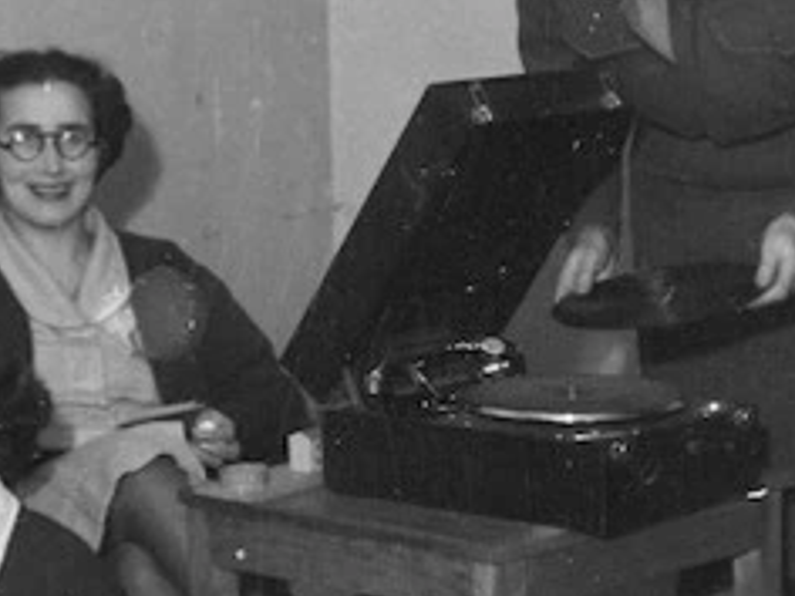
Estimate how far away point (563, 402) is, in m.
2.95
